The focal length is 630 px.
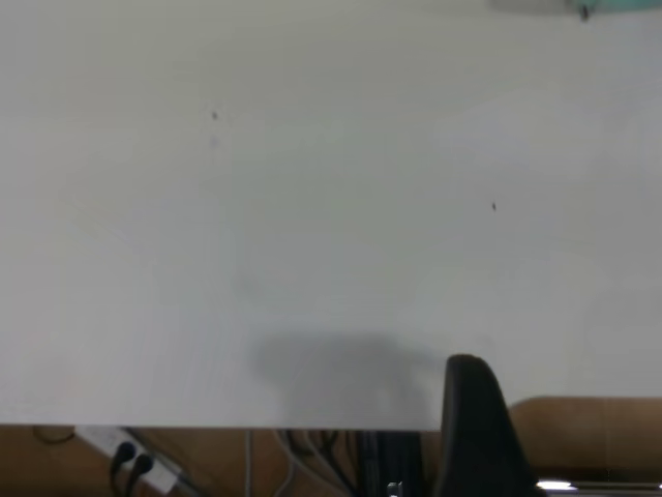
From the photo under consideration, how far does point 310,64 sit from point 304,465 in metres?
1.016

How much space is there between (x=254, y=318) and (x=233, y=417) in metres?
0.070

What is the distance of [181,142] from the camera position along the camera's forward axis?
47.4 cm

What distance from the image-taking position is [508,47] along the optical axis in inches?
18.34

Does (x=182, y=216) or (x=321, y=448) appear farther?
(x=321, y=448)

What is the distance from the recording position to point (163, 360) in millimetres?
453

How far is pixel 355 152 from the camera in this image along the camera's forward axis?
18.25 inches

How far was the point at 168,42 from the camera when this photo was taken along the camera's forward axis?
0.485 metres

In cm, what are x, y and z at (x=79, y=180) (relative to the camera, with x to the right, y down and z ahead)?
(-19.3, -5.6, 47.6)

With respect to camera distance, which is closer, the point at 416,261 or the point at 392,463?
the point at 416,261

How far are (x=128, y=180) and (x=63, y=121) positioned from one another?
0.228 ft

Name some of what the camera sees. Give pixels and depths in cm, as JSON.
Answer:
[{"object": "table", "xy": [309, 206], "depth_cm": 46.0}]

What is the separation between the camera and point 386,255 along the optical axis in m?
0.452

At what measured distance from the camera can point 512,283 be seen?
0.443m

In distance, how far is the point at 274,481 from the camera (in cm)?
132.0

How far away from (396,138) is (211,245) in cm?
15.6

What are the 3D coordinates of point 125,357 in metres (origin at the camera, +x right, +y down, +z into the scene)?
(-0.152, 0.073, 0.455)
